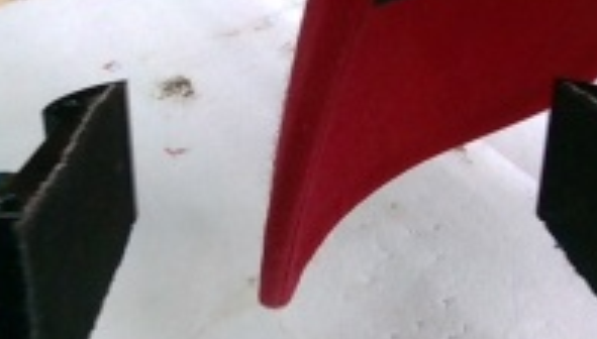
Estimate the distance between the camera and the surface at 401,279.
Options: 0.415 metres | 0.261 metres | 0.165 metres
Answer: 0.261 metres
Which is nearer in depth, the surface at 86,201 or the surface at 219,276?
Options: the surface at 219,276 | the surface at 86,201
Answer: the surface at 86,201
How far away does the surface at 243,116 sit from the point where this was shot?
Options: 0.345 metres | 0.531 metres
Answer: 0.345 metres
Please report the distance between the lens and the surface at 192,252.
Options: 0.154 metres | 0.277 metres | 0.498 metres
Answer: 0.277 metres
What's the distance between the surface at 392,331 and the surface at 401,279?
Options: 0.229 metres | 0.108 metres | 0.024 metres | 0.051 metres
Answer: 0.024 metres
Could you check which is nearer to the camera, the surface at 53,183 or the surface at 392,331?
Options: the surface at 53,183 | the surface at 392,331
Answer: the surface at 53,183
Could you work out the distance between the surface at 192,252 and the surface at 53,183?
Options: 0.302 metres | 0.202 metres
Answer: 0.202 metres
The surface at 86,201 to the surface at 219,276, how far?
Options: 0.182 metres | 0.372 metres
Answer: 0.182 metres
